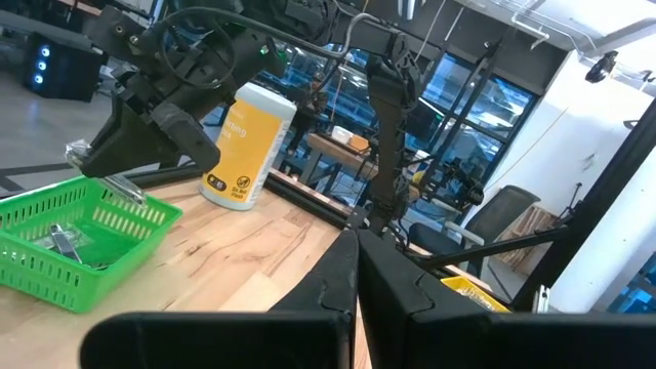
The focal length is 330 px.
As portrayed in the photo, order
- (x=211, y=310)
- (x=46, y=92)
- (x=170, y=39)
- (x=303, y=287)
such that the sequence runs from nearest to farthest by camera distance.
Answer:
(x=303, y=287) → (x=170, y=39) → (x=211, y=310) → (x=46, y=92)

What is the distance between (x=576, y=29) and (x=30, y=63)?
15.905ft

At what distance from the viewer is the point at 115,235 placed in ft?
1.275

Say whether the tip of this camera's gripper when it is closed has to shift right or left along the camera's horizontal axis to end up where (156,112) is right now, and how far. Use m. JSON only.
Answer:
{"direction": "left", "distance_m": 0.144}

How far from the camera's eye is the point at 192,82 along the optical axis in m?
0.288

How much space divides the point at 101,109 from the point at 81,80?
11.07 inches

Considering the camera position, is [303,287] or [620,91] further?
[620,91]

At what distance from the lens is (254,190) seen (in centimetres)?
61.1

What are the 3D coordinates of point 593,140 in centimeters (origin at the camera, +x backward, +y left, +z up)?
(-343.9, -276.0, 49.2)

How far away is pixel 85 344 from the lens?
35mm

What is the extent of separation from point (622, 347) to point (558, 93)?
4307 mm

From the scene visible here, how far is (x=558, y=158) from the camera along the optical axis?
3526 millimetres

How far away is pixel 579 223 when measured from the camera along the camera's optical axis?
0.633m

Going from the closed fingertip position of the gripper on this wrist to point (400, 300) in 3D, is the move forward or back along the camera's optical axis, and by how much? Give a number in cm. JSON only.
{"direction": "back", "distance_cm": 4.7}

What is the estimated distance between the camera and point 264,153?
1.910ft

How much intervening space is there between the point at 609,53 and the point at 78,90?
16.020 feet

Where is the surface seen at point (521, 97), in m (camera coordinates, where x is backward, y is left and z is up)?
(-3.561, -2.062, 0.973)

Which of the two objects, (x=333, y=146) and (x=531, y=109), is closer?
(x=333, y=146)

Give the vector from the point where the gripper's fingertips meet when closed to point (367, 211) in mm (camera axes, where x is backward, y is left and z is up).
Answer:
(-663, -76, -36)

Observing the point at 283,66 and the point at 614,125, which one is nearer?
the point at 283,66

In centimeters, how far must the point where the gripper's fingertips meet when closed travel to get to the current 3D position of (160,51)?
25.1

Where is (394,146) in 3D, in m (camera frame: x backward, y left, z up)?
(-0.621, -0.119, 0.078)

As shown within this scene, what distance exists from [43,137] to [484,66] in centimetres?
291.4

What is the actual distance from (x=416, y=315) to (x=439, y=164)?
7.527ft

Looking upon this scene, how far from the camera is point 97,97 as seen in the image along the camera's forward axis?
3284 mm

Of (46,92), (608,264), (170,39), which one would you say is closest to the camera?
(170,39)

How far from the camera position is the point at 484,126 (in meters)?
3.676
